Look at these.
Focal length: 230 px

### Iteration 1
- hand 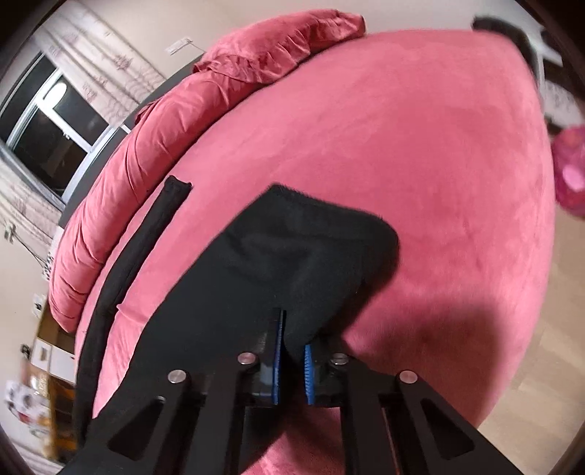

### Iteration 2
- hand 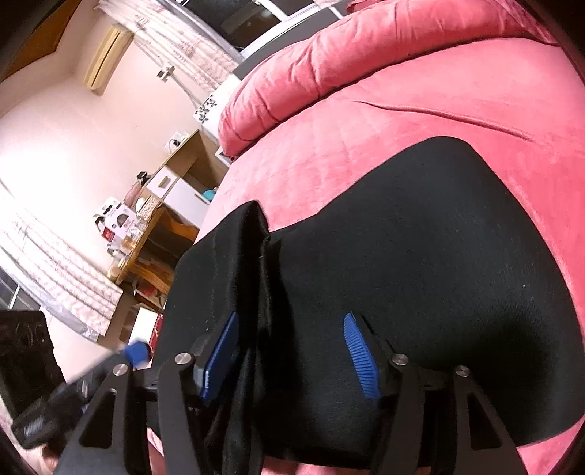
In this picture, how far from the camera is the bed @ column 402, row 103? The distance from the camera to the bed @ column 402, row 103 is 0.249 metres.
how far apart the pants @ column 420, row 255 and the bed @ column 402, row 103 The Euclidean distance from the pants @ column 420, row 255 to the bed @ column 402, row 103 measures 0.293 metres.
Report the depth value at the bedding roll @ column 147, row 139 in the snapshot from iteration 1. The camera is separated from the bedding roll @ column 147, row 139 in the snapshot from iteration 1 by 0.473 metres.
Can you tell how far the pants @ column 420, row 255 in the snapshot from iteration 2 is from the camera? The camera is separated from the pants @ column 420, row 255 in the snapshot from iteration 2 by 0.096 metres.
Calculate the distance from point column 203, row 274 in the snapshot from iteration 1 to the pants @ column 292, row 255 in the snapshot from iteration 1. As the crow flies, point column 203, row 274 in the snapshot from iteration 1 to the pants @ column 292, row 255 in the snapshot from iteration 1 is 0.088 metres.
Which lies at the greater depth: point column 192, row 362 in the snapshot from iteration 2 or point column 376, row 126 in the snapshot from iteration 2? Ranking point column 192, row 362 in the snapshot from iteration 2 and point column 376, row 126 in the snapshot from iteration 2 by depth, the farther comes out as point column 376, row 126 in the snapshot from iteration 2.
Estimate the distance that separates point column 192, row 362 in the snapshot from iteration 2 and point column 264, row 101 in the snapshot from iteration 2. The real-world distance between point column 192, row 362 in the snapshot from iteration 2 and point column 264, row 101 in the snapshot from iteration 2 is approximately 0.675 metres.
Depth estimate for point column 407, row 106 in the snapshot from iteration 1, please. From the lens, point column 407, row 106 in the snapshot from iteration 1 is about 0.181 metres away.
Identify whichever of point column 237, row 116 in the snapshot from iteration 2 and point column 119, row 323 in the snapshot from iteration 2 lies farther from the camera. Between point column 237, row 116 in the snapshot from iteration 2 and point column 119, row 323 in the snapshot from iteration 2, the greater distance from the camera belongs to point column 119, row 323 in the snapshot from iteration 2.
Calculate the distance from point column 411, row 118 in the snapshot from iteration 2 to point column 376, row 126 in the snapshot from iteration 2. Going straight from point column 411, row 118 in the snapshot from iteration 2 to point column 376, row 126 in the snapshot from iteration 2 covers 0.053 metres.
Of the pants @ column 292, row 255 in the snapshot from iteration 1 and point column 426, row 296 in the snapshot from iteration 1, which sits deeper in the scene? For the pants @ column 292, row 255 in the snapshot from iteration 1 versus point column 426, row 296 in the snapshot from iteration 1, the deeper object is the pants @ column 292, row 255 in the snapshot from iteration 1.
